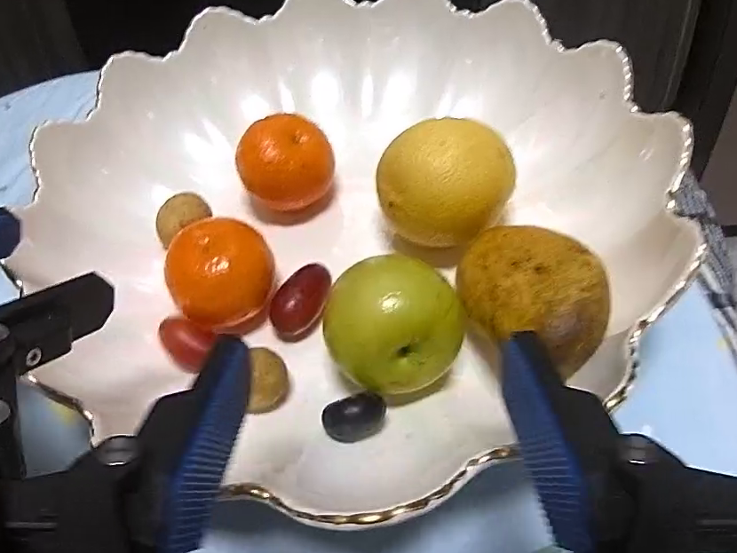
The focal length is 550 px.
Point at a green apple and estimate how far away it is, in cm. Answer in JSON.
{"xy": [394, 321], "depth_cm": 16.8}
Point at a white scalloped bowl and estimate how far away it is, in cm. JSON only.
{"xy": [137, 122], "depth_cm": 27.0}
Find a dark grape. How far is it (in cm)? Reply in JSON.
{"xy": [354, 416], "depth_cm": 17.0}
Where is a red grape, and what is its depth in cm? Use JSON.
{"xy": [186, 339], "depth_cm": 19.9}
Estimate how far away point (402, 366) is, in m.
0.17
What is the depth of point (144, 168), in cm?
26.8
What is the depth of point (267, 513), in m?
0.17
